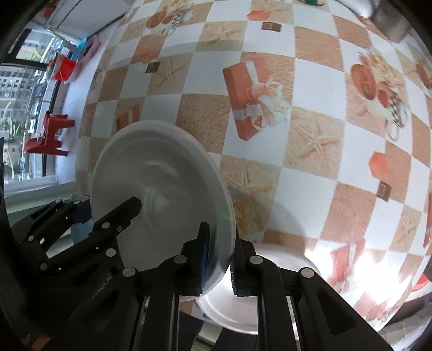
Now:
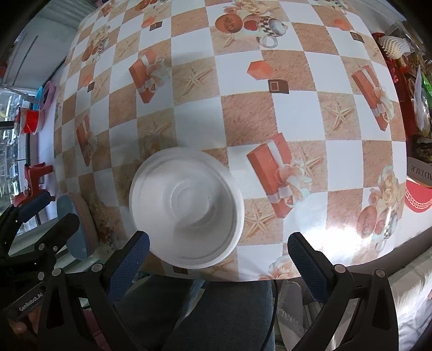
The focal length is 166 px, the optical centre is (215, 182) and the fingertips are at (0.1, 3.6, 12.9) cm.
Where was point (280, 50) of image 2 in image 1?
[398, 148]
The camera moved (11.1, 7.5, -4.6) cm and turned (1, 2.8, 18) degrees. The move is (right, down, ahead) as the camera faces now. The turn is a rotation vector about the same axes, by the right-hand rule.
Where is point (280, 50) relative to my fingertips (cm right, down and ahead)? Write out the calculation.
In image 1: (398, 148)
Lens distortion: too large to triangulate
Depth by eye ≈ 16.4 cm
Right of the camera ≈ 9.2 cm
Down from the camera ≈ -18.7 cm
Offset = (right, down, depth) − fingertips = (9.2, -18.7, 16.4) − (0.1, 3.6, 12.9) = (9.1, -22.3, 3.5) cm
Between the fingers? no
